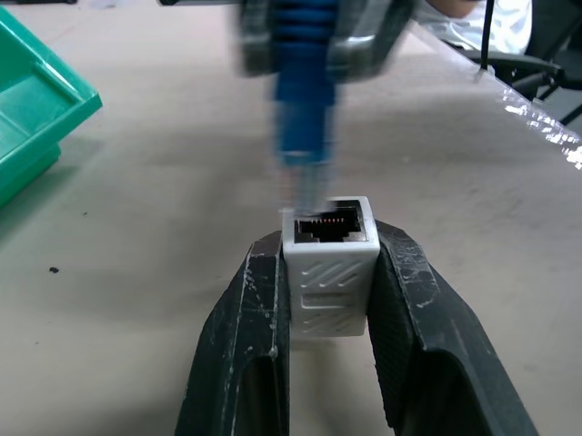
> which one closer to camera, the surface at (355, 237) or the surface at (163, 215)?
surface at (355, 237)
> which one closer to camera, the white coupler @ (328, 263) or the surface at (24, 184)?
white coupler @ (328, 263)
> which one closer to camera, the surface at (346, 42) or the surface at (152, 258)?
surface at (346, 42)
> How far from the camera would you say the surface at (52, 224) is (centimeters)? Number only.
13.9
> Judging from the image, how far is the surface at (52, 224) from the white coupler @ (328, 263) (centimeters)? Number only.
11.8
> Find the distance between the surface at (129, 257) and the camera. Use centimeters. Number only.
12.3
